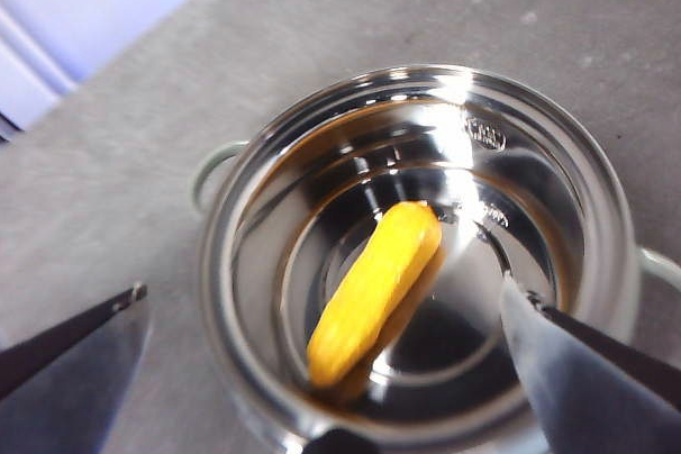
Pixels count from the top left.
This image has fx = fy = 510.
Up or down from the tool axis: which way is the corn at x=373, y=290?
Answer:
down
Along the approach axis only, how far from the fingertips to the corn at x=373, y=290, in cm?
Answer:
15.7
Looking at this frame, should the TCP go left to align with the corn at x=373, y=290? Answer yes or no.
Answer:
no
